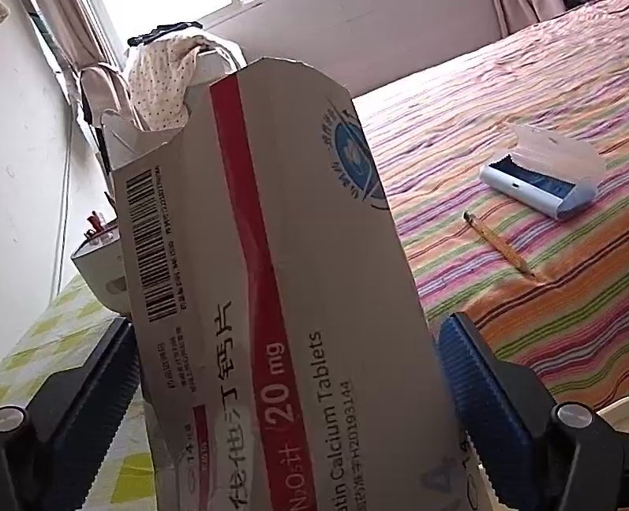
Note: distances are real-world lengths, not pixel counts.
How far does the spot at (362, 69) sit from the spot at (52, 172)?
The spot at (362, 69) lies at a distance from the spot at (52, 172) of about 6 feet.
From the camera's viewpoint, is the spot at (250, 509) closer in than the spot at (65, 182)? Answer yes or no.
Yes.
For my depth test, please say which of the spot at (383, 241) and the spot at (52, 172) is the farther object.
Of the spot at (383, 241) and the spot at (52, 172), the camera is farther from the spot at (52, 172).
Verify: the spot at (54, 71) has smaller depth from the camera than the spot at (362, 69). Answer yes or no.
Yes.
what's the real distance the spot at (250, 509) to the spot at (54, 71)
Measured point to point, the spot at (250, 509) and the spot at (54, 71) are 6 feet apart.
